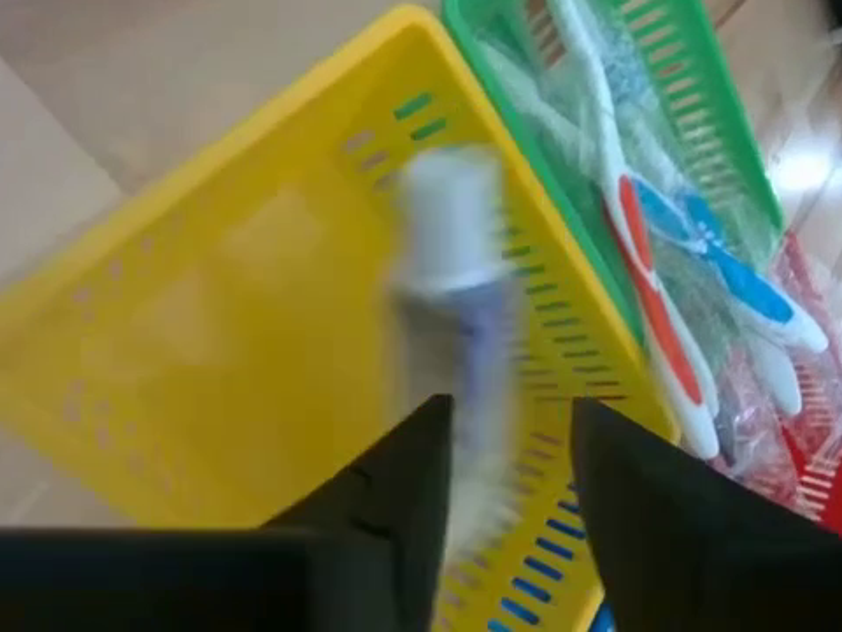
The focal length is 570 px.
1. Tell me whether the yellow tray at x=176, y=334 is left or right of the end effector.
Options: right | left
left
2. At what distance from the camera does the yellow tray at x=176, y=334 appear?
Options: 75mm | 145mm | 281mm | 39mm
145mm
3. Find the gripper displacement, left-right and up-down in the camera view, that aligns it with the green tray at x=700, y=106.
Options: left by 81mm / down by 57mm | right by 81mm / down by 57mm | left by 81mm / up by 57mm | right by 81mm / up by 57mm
right by 81mm / up by 57mm
